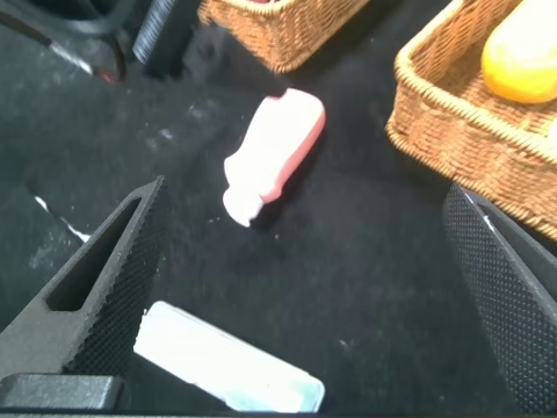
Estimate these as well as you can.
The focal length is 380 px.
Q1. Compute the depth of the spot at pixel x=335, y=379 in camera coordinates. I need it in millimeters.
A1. I'd say 227 mm.

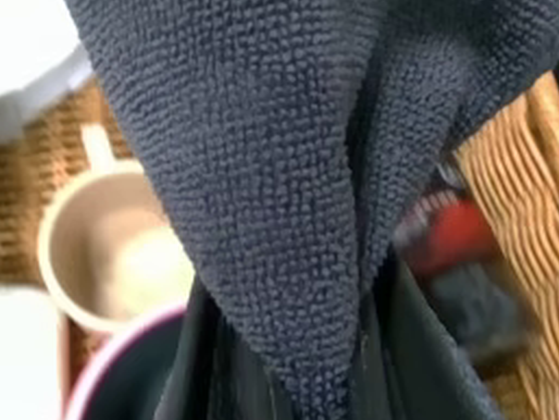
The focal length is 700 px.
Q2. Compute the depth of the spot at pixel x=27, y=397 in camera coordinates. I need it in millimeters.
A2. I'd say 208 mm.

